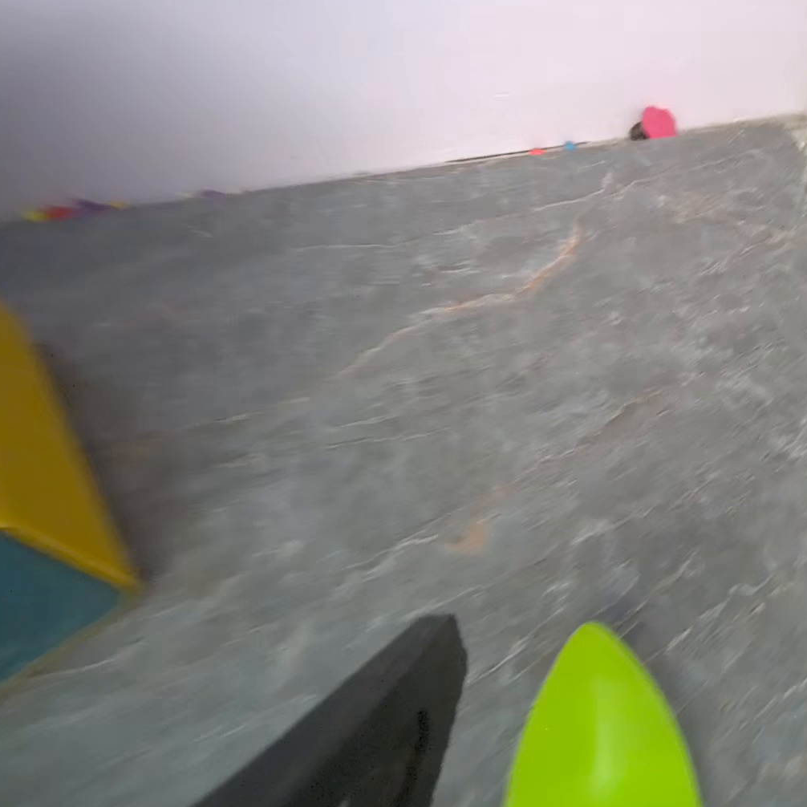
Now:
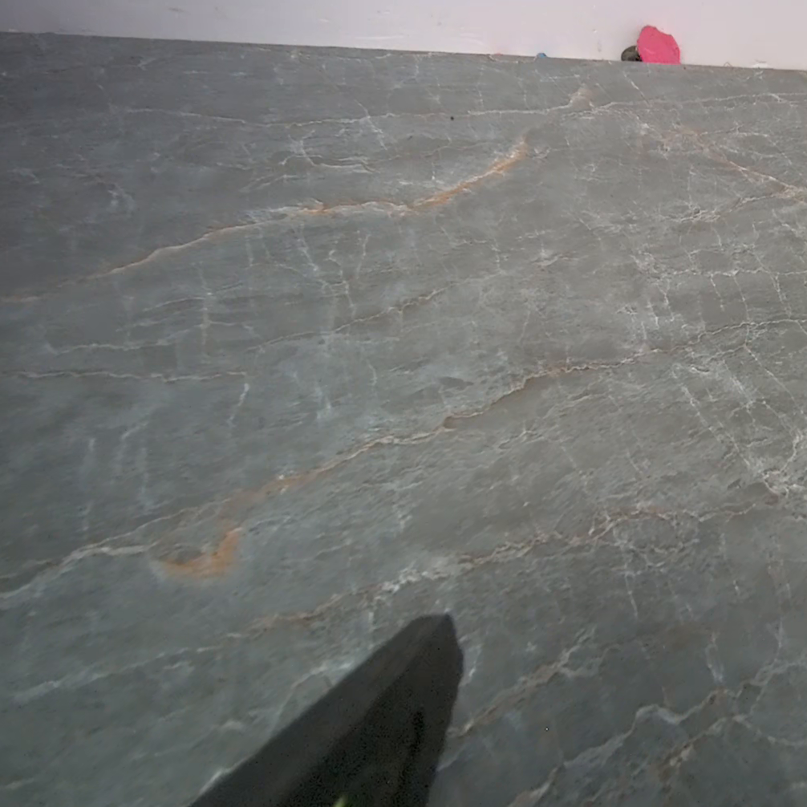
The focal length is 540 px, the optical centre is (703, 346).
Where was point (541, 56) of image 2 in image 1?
[569, 145]
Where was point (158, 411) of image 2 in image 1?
[409, 459]
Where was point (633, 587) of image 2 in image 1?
[716, 523]
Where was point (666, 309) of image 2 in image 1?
[704, 343]
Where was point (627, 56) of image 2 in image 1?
[635, 133]
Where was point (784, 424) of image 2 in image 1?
[793, 412]
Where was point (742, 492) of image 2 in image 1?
[772, 460]
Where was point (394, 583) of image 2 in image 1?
[579, 538]
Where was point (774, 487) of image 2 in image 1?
[792, 453]
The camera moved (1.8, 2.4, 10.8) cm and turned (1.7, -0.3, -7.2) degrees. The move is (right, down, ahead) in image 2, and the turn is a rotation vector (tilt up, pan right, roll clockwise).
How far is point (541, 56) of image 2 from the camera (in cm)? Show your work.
In image 1: (569, 145)
Lens distortion: small, but non-square pixels can throw off triangulation
Estimated depth ≈ 37.1 cm
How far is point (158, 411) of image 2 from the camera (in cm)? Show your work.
In image 1: (409, 459)
Lens distortion: small
With the camera's turn undone = (409, 459) rotated by (-1.7, 0.3, 7.2) degrees = (398, 438)
Shift in x = 398 - 158 = 240 px
Pixels from centre = 398 - 703 = -305 px
Depth = (focal length * move right - pixels from centre * move ahead) / shift = (540 * 1.8 - (-305) * 10.8) / 240 = (972 - (-3294)) / 240 = 4266 / 240 = 17.8 cm
